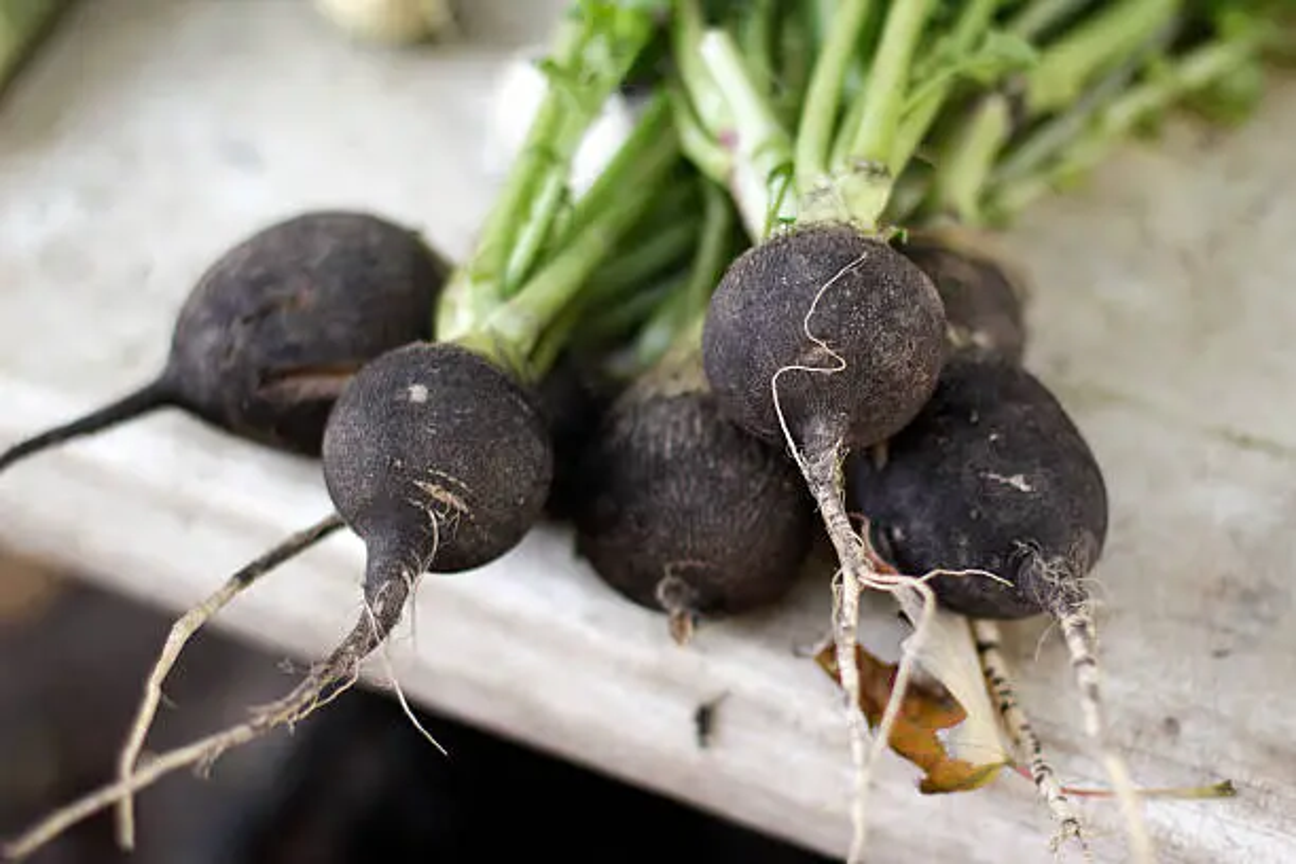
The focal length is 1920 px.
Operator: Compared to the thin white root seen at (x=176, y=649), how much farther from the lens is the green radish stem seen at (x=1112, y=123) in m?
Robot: approx. 0.198 m
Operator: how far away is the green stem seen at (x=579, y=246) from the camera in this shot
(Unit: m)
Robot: approx. 0.621 m
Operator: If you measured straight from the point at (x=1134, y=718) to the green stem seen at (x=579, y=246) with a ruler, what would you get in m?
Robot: approx. 0.228 m
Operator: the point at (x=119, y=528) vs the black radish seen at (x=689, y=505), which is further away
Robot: the point at (x=119, y=528)
